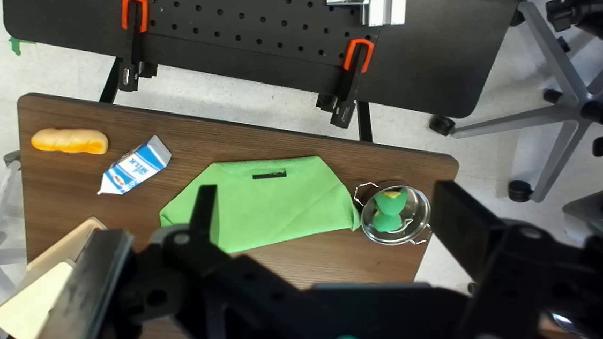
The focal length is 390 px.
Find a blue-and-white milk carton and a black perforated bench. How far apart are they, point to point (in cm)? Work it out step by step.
Blue-and-white milk carton: at (136, 166), depth ≈ 52.2 cm
Black perforated bench: at (238, 62), depth ≈ 49.7 cm
Offset in the image plane ≈ 19.1 cm
Depth offset = 52.2 - 49.7 = 2.5 cm
Distance = √(offset in the image plane² + depth offset²) = √(19.1² + 2.5²) = 19.3 cm
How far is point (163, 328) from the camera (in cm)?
67.5
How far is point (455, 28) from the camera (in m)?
0.490
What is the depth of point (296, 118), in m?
1.233
